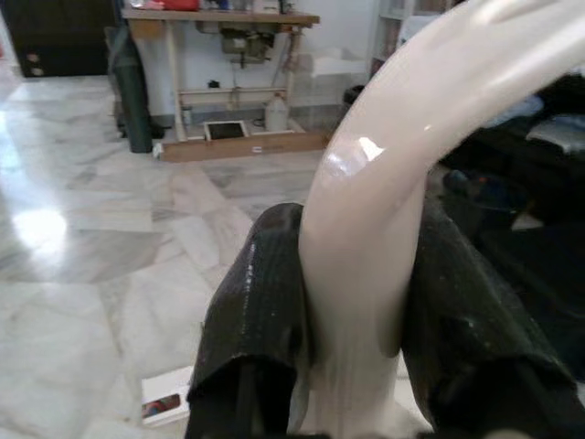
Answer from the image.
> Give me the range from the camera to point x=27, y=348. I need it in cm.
roughly 96.9 centimetres
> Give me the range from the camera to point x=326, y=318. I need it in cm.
roughly 6.8 centimetres
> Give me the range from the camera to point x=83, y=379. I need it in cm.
roughly 90.9 centimetres
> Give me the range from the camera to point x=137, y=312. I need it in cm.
roughly 108.7 centimetres
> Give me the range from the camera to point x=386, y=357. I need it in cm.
roughly 7.5 centimetres
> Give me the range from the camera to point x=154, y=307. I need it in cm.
roughly 110.3 centimetres
